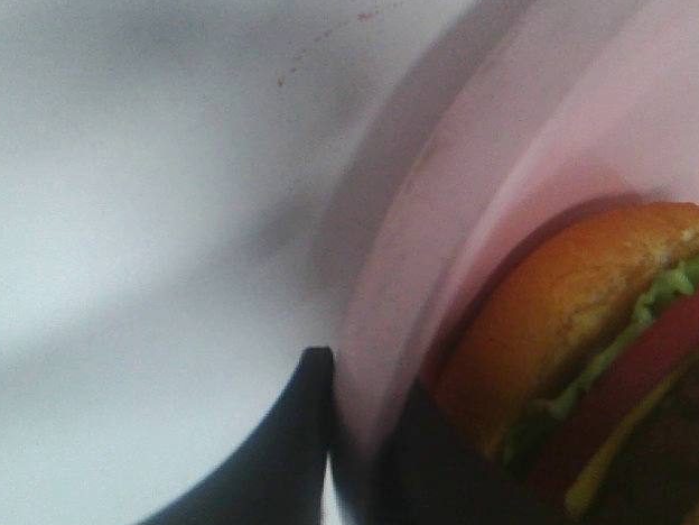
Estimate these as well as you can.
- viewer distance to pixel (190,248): 0.13 m
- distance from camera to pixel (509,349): 0.10 m
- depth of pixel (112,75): 0.11 m
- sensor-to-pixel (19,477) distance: 0.14 m
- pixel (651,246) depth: 0.10 m
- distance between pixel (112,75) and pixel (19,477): 0.10 m
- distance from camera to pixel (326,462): 0.10 m
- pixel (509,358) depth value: 0.10 m
